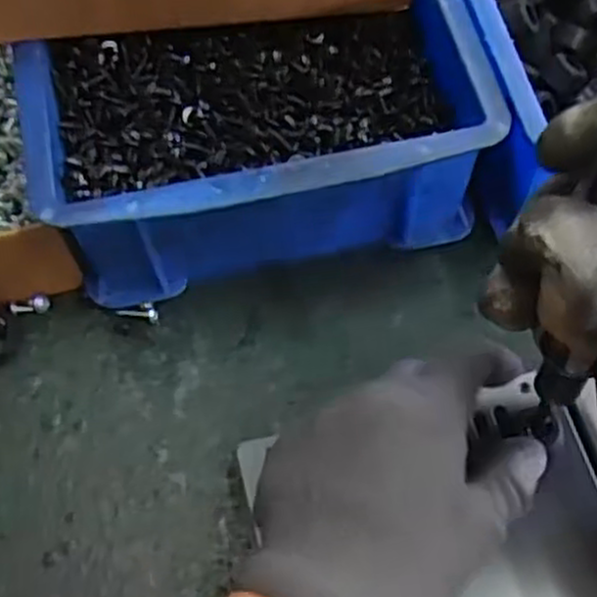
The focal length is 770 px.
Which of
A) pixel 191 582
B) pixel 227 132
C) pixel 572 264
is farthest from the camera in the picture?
pixel 227 132

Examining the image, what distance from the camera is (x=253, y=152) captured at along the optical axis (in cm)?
35.0

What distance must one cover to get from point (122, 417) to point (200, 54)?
0.596 ft

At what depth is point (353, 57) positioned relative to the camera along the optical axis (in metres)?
0.397

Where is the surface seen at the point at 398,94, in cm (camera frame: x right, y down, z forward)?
(4.9, -9.8, 38.3)

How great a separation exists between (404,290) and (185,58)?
0.515ft

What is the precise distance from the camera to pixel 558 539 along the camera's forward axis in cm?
31.6

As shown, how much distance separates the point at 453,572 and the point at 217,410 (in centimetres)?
14.7

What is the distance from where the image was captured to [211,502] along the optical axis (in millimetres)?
349

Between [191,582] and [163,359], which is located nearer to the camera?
[191,582]

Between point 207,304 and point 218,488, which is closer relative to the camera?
point 218,488

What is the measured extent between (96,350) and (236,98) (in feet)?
0.459

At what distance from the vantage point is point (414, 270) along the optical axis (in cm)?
40.2

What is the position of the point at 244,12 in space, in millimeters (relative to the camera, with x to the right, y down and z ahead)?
(-25, -133, 374)

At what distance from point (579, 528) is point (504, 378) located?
7.4 centimetres

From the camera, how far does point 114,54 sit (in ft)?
1.258

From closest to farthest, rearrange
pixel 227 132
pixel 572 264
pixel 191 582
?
pixel 572 264, pixel 191 582, pixel 227 132

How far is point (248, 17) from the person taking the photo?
1.239 feet

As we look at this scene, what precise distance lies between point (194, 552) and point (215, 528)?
0.046 ft

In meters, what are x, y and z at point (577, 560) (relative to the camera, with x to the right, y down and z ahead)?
(0.117, 0.109, 0.313)

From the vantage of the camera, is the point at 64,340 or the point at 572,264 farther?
the point at 64,340

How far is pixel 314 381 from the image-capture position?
37.3cm

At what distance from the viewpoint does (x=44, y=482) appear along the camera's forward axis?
1.150ft
